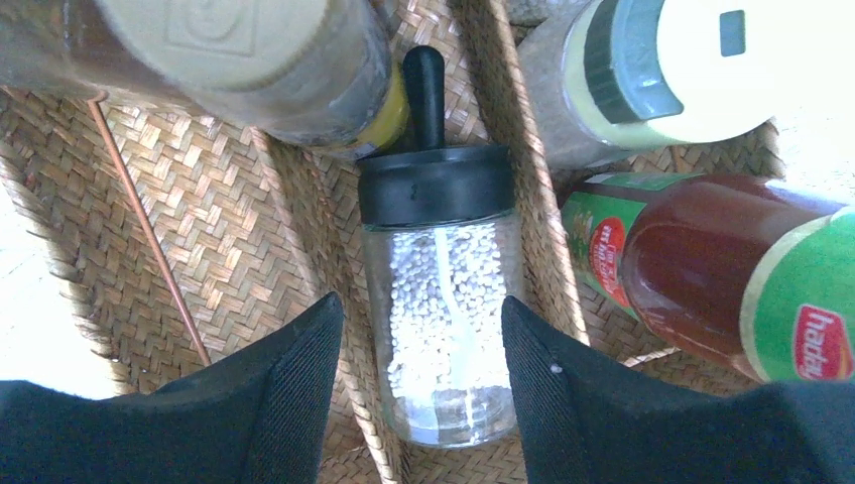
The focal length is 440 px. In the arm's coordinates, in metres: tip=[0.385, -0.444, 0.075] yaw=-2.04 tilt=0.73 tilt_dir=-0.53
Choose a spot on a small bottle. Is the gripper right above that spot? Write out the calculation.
Small bottle: pixel (717, 252)
Going straight down, the gripper lands at: (421, 289)
Offset right in the picture ≈ 0.070 m
Offset up in the picture ≈ 0.024 m
Picture right, in the arm's axes = (cos(yaw), sin(yaw)) = (cos(-2.04), sin(-2.04)) = (-0.452, -0.892)
Picture up, in the arm's axes = (-sin(yaw), cos(yaw)) = (0.892, -0.452)
Move = offset right · picture right + offset up · picture up = 0.070 · (-0.452, -0.892) + 0.024 · (0.892, -0.452) = (-0.010, -0.073) m
Target = tip + move = (0.385, -0.444) + (-0.010, -0.073) = (0.375, -0.517) m
Distance to move = √((-0.010)² + (-0.073)²) = 0.074 m
Lined up (within 0.02 m)? 0.074 ≥ 0.02, so no
